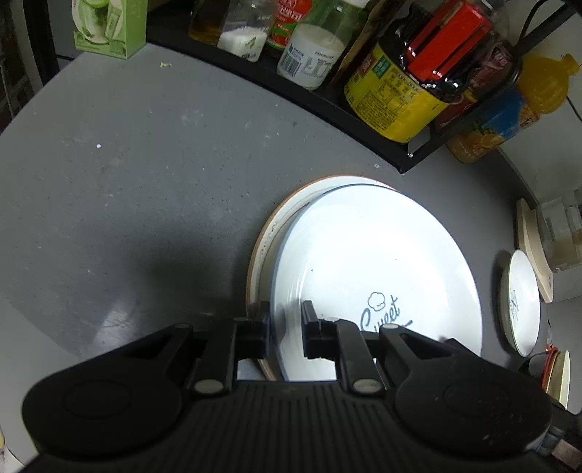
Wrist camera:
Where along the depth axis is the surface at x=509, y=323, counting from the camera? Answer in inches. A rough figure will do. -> 10 in or so.
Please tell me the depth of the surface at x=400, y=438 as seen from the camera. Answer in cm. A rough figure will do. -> Approximately 4 cm.
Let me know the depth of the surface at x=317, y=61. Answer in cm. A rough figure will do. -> Estimated at 22 cm.
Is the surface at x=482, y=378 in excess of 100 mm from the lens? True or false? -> False
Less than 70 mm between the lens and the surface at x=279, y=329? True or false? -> False
